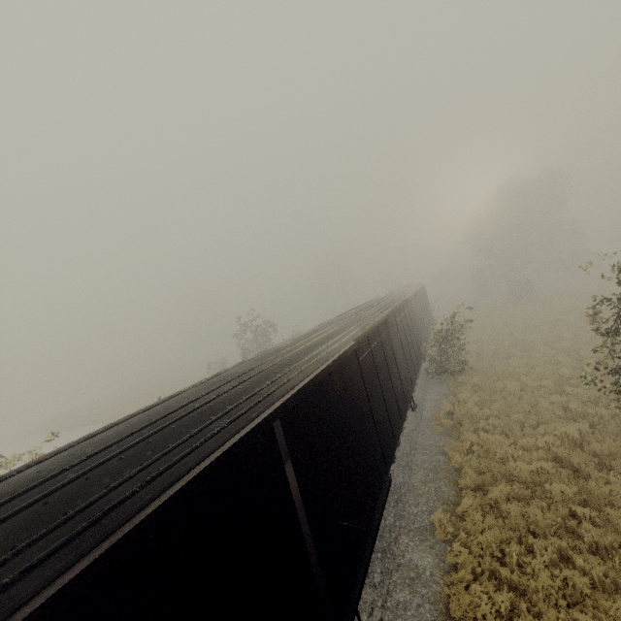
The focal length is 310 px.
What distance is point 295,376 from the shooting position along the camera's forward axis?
5371mm

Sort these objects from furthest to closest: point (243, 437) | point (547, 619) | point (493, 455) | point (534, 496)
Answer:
point (493, 455) → point (534, 496) → point (547, 619) → point (243, 437)

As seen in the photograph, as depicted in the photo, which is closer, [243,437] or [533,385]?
[243,437]

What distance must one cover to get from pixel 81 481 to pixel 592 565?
28.5 ft

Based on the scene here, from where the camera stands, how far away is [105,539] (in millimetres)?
2219

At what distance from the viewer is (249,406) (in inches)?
167

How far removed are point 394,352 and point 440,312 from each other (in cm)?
3167

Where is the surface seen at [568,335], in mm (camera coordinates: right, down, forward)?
(15673, 1505, 18891)

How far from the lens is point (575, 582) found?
5.79 metres

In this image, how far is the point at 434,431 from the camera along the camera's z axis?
39.7ft

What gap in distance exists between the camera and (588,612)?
5.35 meters

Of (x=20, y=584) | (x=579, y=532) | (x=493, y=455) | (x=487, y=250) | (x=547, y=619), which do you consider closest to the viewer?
(x=20, y=584)

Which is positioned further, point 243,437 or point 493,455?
point 493,455

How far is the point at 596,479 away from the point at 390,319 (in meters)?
7.31

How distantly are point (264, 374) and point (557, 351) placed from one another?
18.7 metres

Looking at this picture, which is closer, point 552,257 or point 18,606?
point 18,606

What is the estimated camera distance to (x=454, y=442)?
10.6 metres

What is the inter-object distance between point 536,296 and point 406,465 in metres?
33.8

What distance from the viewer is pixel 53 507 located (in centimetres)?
258

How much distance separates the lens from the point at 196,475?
286 cm

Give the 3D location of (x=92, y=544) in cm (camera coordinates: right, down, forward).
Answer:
(-151, 163, 216)

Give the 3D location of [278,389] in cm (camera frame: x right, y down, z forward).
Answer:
(-49, 123, 484)
